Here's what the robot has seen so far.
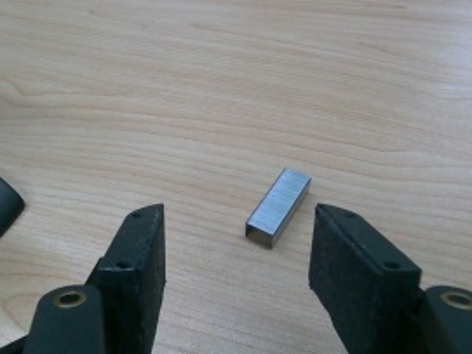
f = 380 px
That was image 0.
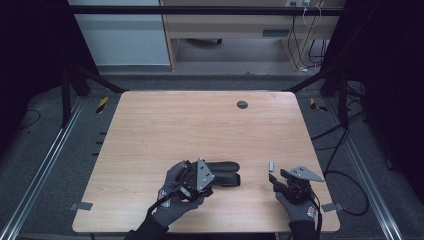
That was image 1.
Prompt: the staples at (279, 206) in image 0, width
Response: 0.5 in

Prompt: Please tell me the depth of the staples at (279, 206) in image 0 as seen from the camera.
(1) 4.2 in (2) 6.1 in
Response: (2)

